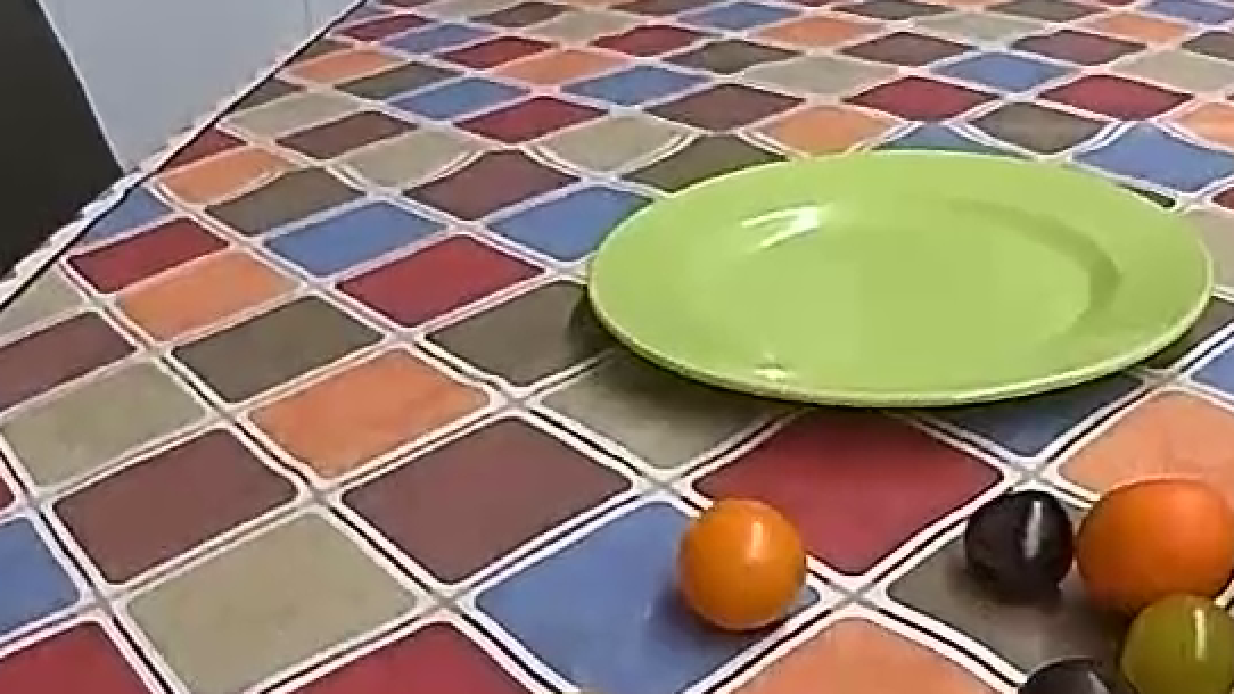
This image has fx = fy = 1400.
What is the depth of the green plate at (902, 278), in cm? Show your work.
Actual size: about 21.7 cm
Opposite edges: (583, 279), (1214, 279)
Size in the image = 1214 - 583 = 631 px
Depth = focal length * actual size / size in the image = 1400 * 21.7 / 631 = 48.1 cm
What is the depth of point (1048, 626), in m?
0.332
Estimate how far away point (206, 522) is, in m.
0.394
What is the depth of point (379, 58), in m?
0.884
